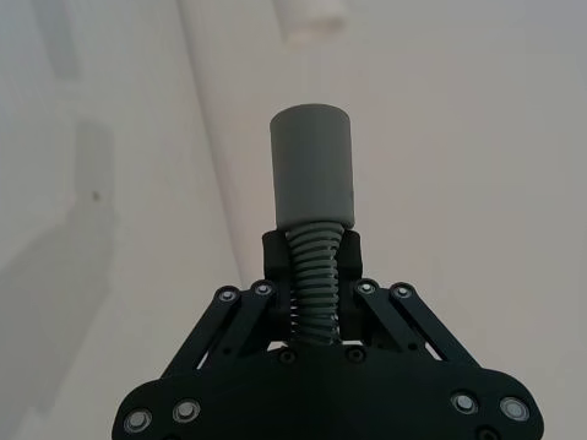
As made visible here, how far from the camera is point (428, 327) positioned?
0.14m

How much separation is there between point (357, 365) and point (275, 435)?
28 mm

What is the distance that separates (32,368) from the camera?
21.3 cm

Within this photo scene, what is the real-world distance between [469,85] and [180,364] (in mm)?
365

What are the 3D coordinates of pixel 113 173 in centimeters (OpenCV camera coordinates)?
(-10.4, -2.7, 27.6)

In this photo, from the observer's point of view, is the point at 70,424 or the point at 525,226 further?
the point at 525,226

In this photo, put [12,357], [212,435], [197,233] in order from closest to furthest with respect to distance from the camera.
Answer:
[212,435], [12,357], [197,233]

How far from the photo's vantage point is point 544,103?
40.4 centimetres

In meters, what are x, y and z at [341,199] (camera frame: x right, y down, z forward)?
(0.016, -0.007, 0.160)

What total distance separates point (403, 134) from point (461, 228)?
0.315 feet

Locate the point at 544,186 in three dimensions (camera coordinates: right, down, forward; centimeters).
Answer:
(21.5, -2.8, 40.9)

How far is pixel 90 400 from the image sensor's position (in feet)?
0.78

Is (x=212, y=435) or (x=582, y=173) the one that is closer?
(x=212, y=435)

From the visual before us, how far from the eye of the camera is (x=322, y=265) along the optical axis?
15.5 centimetres

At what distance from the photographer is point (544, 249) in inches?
16.22

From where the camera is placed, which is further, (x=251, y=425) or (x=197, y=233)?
(x=197, y=233)

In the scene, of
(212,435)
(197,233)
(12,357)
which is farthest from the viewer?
(197,233)

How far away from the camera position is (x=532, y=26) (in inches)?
15.74

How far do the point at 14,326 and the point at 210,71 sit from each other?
279mm

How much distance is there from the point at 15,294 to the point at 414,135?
325 millimetres

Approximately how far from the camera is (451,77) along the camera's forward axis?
40.8 cm

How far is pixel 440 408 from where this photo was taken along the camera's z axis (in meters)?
0.11

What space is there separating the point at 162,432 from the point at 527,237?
1.266ft
